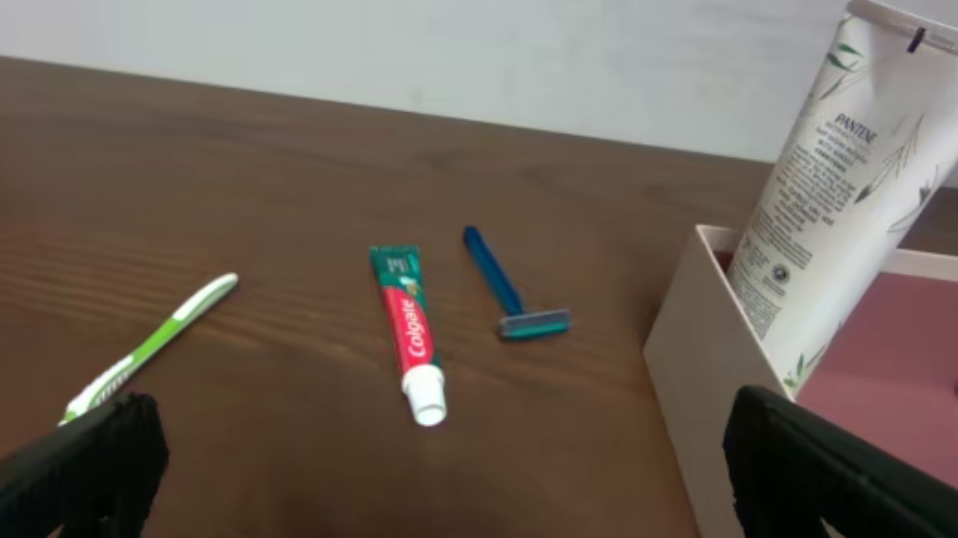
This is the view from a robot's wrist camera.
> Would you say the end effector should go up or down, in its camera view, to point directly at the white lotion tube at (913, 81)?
Up
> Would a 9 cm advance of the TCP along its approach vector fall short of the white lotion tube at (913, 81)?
Yes
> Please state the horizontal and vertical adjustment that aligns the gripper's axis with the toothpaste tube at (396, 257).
Left: 2.3 cm, down: 12.9 cm
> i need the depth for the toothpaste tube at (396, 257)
Approximately 39.4 cm
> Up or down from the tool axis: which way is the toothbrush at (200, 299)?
Down
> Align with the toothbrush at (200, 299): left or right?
Left
